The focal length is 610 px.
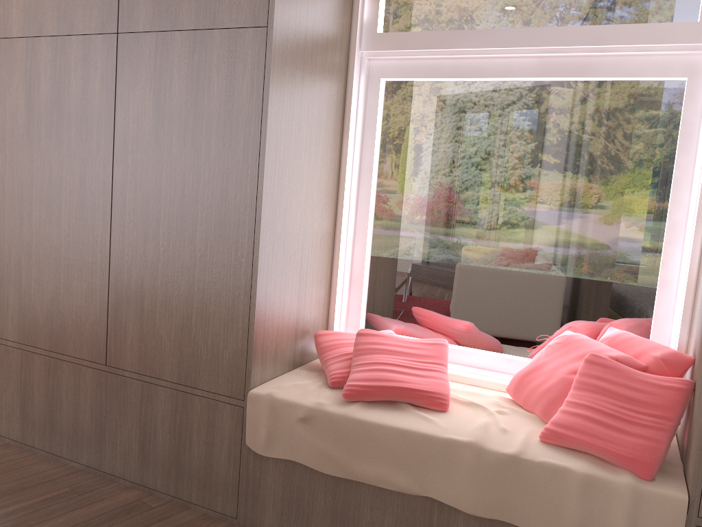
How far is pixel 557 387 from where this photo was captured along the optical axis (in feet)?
6.76

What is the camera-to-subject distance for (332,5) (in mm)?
2406

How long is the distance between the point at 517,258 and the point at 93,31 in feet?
6.28

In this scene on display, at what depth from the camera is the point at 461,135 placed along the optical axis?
2.54m

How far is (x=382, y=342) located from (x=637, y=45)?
142 cm

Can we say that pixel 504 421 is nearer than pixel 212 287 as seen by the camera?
Yes

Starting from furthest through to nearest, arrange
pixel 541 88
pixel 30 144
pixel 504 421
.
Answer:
1. pixel 30 144
2. pixel 541 88
3. pixel 504 421

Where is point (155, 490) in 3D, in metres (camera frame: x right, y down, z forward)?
(-0.78, 0.91, 2.43)

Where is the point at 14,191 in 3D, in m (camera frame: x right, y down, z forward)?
(-1.46, -0.31, 2.65)

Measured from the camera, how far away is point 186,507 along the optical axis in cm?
237

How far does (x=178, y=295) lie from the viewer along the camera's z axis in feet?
7.57

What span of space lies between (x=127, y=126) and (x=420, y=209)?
124 centimetres

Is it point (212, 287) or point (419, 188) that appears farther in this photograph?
point (419, 188)

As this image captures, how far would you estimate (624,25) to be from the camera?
7.17 ft

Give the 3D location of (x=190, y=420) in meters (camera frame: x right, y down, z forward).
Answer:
(-0.62, 0.60, 2.33)

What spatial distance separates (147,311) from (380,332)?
92 cm

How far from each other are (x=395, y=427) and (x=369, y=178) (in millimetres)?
1170

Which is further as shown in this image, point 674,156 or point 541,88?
point 541,88

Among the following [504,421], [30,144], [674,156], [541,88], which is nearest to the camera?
[504,421]

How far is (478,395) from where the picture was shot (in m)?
2.32

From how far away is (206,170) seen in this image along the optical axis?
221 centimetres

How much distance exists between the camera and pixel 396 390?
2116 mm

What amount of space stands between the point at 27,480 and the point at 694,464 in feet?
7.93
